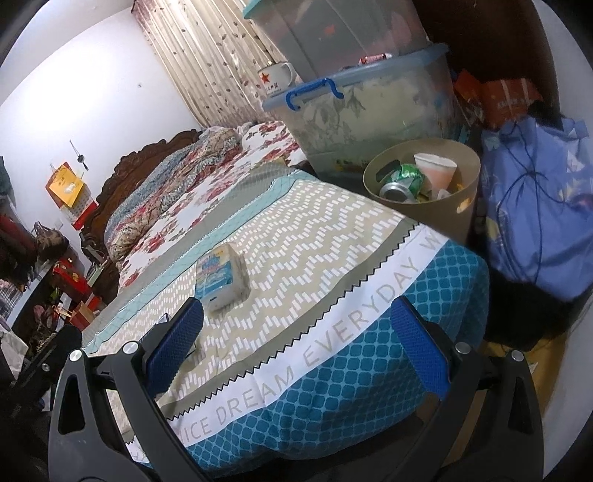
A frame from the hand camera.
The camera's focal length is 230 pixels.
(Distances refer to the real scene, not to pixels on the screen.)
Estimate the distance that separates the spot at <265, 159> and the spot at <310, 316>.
Roughly 92.1 centimetres

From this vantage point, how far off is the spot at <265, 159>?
Roughly 101.1 centimetres

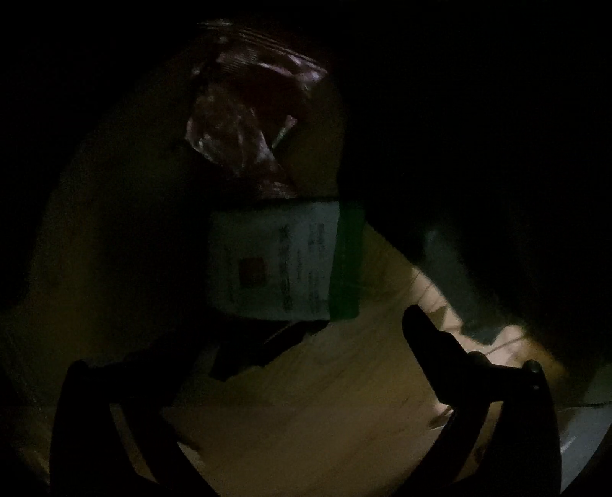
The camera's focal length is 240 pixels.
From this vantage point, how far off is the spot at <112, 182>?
Roughly 8.3 centimetres

